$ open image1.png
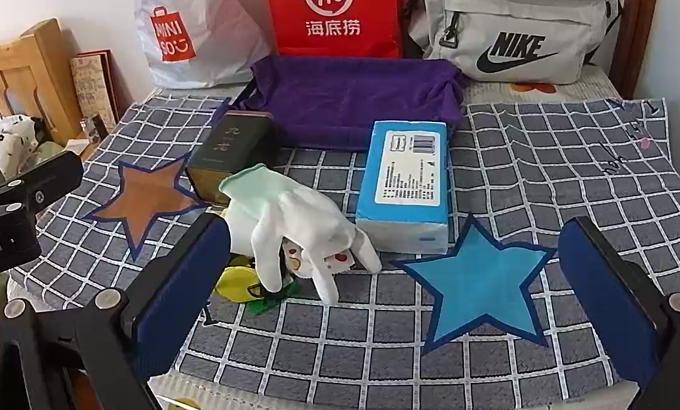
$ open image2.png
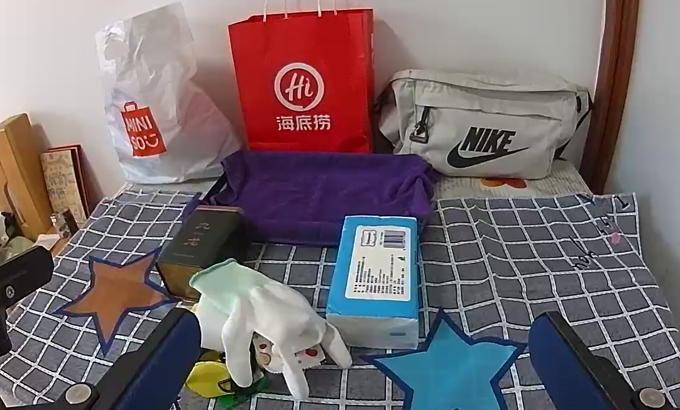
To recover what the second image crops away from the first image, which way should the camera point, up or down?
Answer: down
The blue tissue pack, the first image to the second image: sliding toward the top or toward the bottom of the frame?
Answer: toward the bottom
